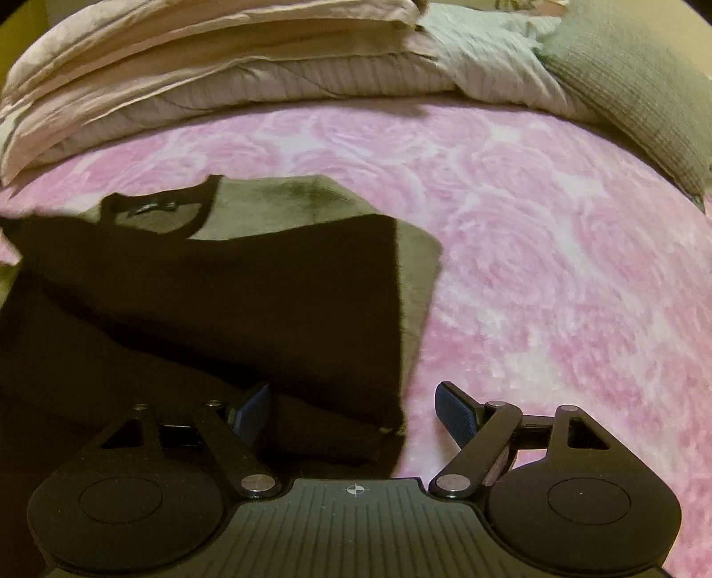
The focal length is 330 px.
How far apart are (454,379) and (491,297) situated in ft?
0.227

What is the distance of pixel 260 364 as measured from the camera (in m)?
0.123

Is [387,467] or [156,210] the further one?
[156,210]

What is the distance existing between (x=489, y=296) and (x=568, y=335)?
0.066m

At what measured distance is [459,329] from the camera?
0.645 ft

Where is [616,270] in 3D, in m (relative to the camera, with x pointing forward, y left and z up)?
(0.224, -0.245, 0.027)

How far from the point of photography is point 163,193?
28.0cm

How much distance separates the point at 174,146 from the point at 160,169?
0.170ft

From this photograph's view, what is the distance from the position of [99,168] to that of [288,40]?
12.15 inches

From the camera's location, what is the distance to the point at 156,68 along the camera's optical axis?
0.315 m

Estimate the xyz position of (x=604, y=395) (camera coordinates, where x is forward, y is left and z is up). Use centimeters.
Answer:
(16.0, -17.0, -6.3)

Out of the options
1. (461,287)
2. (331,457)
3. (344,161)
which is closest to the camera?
(331,457)

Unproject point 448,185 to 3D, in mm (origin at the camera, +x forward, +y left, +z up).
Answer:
(284, -94, 107)

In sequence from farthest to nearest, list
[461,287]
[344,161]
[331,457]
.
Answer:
[344,161]
[461,287]
[331,457]

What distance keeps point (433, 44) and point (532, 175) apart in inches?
8.88

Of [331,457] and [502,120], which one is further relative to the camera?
[502,120]

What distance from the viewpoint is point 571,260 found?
0.231 meters

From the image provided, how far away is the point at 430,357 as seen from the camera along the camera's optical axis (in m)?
0.186

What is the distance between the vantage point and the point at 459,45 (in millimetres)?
335

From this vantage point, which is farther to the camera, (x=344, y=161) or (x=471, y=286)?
(x=344, y=161)

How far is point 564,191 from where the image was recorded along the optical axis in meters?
0.287

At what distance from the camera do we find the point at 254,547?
0.127 ft

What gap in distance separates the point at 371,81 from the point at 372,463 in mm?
438
